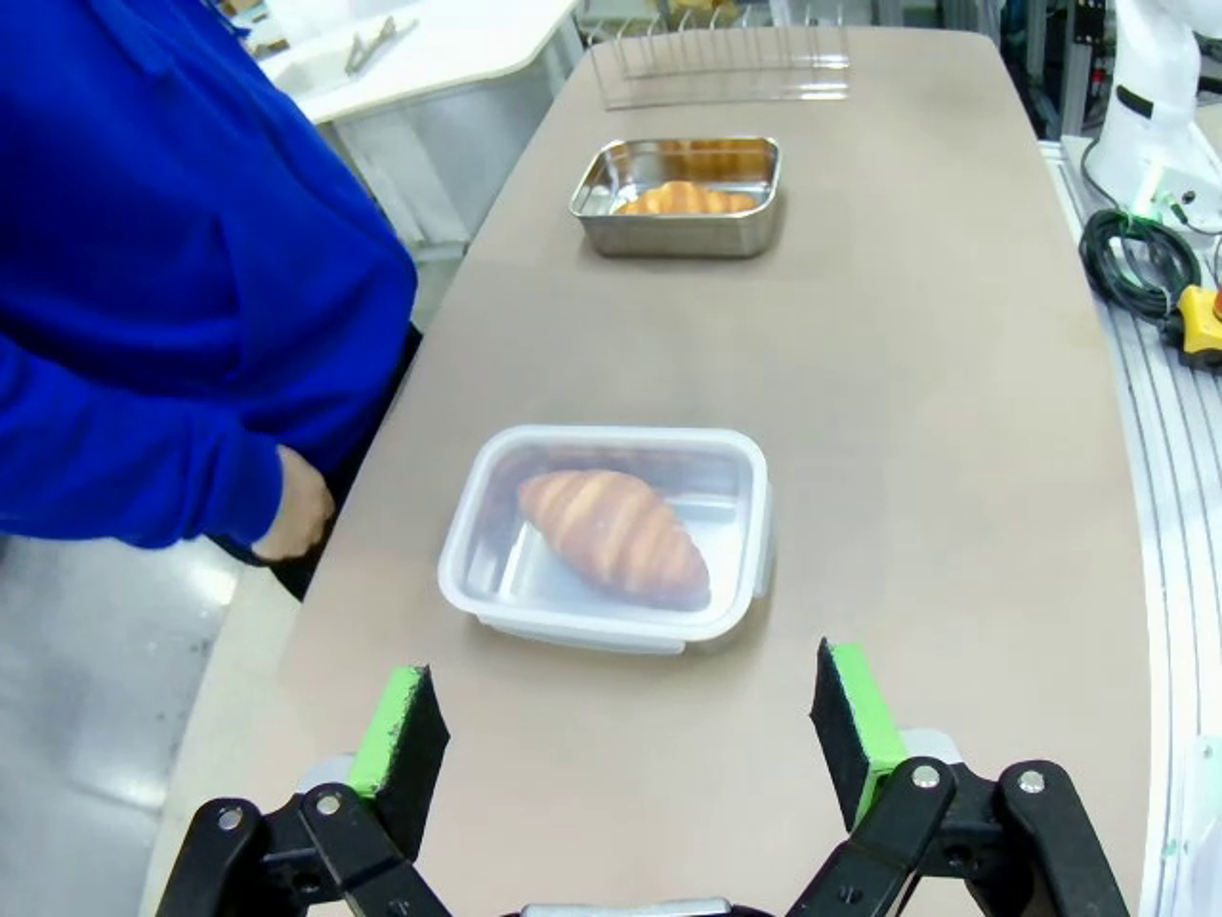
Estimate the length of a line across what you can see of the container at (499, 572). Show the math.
Physical span ≈ 19.5 cm
Edges: (450, 534), (771, 543)
Apparent span = sqrt((771 - 450)^2 + (543 - 534)^2) = 321 px
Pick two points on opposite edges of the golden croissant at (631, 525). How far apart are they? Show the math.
Physical span ≈ 6.8 cm
Edges: (583, 574), (660, 497)
Apparent span = sqrt((660 - 583)^2 + (574 - 497)^2) = 109 px
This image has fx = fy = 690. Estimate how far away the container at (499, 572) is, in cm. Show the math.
Distance from the camera = focal length * physical span / apparent span = 690 * 19.5 / 321 = 41.9 cm
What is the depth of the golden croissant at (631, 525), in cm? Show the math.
Distance from the camera = focal length * physical span / apparent span = 690 * 6.8 / 109 = 43.0 cm
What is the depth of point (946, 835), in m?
0.09
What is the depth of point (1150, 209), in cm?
61.2
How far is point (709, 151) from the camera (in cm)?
61.7
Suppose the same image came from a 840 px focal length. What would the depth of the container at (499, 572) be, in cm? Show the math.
Distance from the camera = focal length * physical span / apparent span = 840 * 19.5 / 321 = 51.0 cm
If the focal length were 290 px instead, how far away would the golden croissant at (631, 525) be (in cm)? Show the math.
Distance from the camera = focal length * physical span / apparent span = 290 * 6.8 / 109 = 18.1 cm
